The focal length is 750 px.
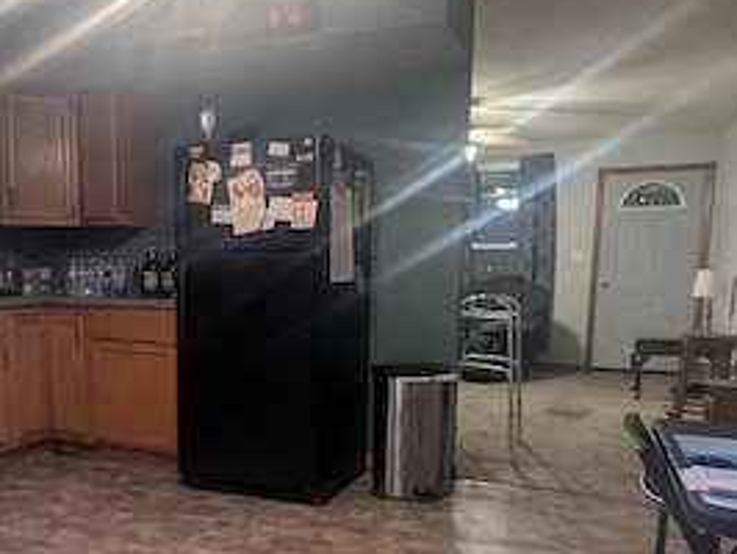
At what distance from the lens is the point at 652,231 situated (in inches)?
318

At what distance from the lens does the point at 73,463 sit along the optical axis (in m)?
3.78

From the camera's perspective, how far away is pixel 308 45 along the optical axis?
139 inches

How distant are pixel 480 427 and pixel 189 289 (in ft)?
8.30

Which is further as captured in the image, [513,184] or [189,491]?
[513,184]

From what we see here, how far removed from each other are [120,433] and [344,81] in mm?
2212

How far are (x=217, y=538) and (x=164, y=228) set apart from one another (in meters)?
2.17

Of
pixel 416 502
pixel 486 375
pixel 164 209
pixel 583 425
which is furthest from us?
pixel 486 375

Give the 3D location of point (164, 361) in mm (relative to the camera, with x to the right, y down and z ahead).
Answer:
(-1061, 442, 3722)

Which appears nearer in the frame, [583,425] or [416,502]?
[416,502]

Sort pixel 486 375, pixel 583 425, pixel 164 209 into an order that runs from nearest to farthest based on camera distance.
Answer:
pixel 164 209
pixel 583 425
pixel 486 375

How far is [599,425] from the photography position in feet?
17.8

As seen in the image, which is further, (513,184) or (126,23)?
(513,184)

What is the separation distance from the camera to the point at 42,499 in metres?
3.16

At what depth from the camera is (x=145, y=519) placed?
9.82 ft

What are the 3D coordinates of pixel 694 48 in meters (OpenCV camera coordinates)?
(1.88, -1.33, 5.24)

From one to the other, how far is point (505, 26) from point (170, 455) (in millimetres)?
3044

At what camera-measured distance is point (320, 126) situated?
4171mm

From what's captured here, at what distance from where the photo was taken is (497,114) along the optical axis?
701cm

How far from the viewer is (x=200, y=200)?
11.1 ft

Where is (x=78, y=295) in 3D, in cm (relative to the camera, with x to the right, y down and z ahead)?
(-168, 11, 411)

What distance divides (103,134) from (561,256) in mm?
5405

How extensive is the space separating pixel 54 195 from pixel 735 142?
18.9ft
